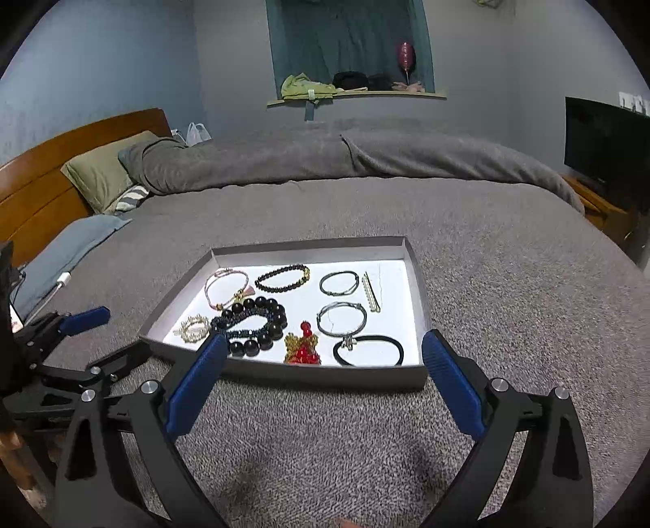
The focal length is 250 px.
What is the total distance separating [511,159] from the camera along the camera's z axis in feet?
1.80

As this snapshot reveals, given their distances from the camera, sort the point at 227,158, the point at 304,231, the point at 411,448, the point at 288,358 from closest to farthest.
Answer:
the point at 411,448 < the point at 288,358 < the point at 304,231 < the point at 227,158

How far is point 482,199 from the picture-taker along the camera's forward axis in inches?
18.76

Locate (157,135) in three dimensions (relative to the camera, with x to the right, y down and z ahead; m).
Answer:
(-1.164, -0.918, 1.296)

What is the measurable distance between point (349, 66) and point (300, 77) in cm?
57.8

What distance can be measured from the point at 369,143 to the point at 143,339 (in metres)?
0.72

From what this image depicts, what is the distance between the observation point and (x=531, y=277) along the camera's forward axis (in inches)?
9.72

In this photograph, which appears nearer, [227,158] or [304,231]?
[304,231]

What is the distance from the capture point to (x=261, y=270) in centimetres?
35.2

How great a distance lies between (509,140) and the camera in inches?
66.44

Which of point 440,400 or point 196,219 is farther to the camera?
point 196,219

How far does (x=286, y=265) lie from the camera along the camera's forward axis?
353 millimetres

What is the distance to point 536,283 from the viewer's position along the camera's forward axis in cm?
23.6

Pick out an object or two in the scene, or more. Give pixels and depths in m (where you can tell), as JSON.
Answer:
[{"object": "wide bed", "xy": [365, 228], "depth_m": 0.419}, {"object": "curtained window", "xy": [345, 41]}, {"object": "wooden headboard", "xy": [49, 178]}]

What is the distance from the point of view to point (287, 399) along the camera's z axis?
180 millimetres

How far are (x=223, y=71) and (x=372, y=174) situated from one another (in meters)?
2.22

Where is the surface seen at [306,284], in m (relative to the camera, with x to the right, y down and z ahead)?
(-0.020, 0.024, 0.310)

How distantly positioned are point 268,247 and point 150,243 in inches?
15.37
